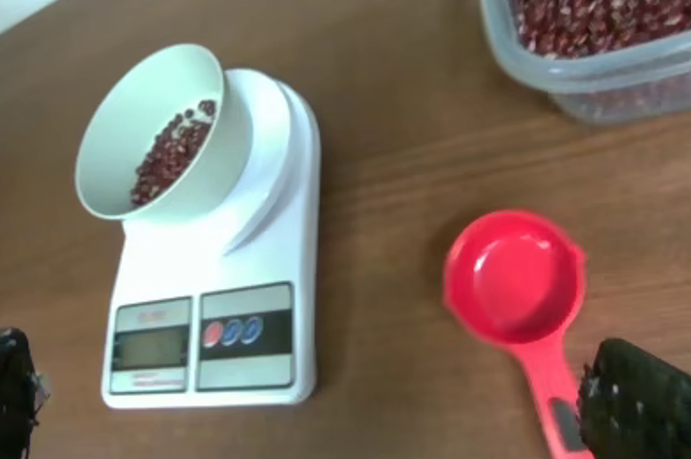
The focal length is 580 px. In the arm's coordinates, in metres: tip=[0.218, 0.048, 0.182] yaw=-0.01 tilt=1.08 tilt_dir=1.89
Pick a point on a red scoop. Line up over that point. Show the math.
Red scoop: at (516, 262)
Going straight down, the gripper lands at: (549, 450)
Offset right in the image ≈ 0.000 m
Offset up in the image ≈ 0.078 m
Image right, in the arm's axes = (cos(yaw), sin(yaw)) = (cos(-0.01), sin(-0.01)) = (1.000, -0.010)
Image up, in the arm's axes = (-sin(yaw), cos(yaw)) = (0.010, 1.000)
Move = offset right × image right + offset up × image up = 0.000 × (1.000, -0.010) + 0.078 × (0.010, 1.000) = (0.001, 0.078) m
Target = tip + move = (0.218, 0.048) + (0.001, 0.078) = (0.219, 0.126) m
Distance to move = √(0.001² + 0.078²) = 0.078 m
Lined up already (within 0.02 m)? 0.078 ≥ 0.02, so no
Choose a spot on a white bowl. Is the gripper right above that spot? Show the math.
White bowl: at (174, 80)
Going straight down, the gripper lands at: (549, 450)
Offset right in the image ≈ -0.193 m
Offset up in the image ≈ 0.230 m
Image right, in the arm's axes = (cos(yaw), sin(yaw)) = (cos(-0.01), sin(-0.01)) = (1.000, -0.010)
Image up, in the arm's axes = (-sin(yaw), cos(yaw)) = (0.010, 1.000)
Move = offset right × image right + offset up × image up = -0.193 × (1.000, -0.010) + 0.230 × (0.010, 1.000) = (-0.191, 0.232) m
Target = tip + move = (0.218, 0.048) + (-0.191, 0.232) = (0.027, 0.280) m
Distance to move = √((-0.191)² + 0.232²) = 0.301 m
Lined up (within 0.02 m)? 0.301 ≥ 0.02, so no
